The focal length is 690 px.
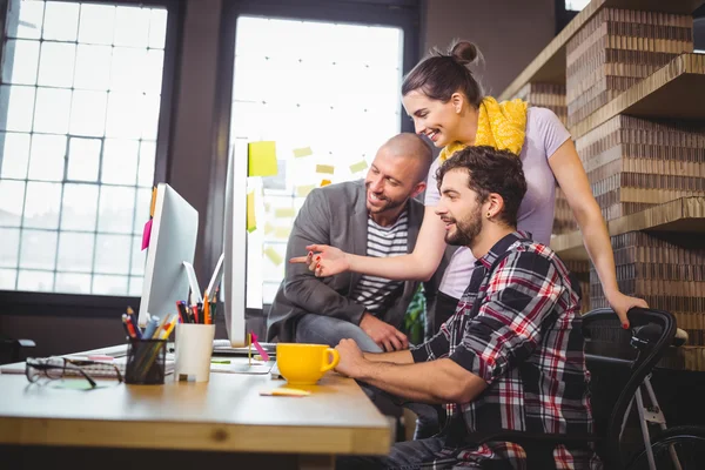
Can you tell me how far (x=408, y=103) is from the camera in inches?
76.3

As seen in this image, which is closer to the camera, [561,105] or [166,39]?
[561,105]

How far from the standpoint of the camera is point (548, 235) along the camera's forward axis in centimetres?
181

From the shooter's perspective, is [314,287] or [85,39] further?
[85,39]

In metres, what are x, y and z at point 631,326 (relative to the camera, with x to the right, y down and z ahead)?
(0.54, 0.17, 1.33)

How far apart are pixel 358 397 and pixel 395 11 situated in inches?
138

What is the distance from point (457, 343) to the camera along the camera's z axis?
4.66 ft

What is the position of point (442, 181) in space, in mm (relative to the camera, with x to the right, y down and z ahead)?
(195, -116, 1502)

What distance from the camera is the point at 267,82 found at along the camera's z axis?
159 inches

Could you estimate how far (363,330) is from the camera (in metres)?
1.94

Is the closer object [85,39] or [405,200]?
[405,200]

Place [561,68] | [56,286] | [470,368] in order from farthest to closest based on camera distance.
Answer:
1. [56,286]
2. [561,68]
3. [470,368]

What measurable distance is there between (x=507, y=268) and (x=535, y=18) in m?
3.20

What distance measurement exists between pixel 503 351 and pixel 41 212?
330 centimetres

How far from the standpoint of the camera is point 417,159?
215cm

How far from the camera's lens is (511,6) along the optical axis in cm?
404

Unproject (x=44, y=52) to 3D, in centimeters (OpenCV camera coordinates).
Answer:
(-174, -103, 392)

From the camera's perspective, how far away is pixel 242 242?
123cm

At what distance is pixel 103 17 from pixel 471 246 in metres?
3.29

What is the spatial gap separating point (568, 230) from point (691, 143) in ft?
2.83

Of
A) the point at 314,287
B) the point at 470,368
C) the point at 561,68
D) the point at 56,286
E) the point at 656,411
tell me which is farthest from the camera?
the point at 56,286

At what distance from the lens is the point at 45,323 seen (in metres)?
3.64

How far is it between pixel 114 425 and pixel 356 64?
11.9 feet
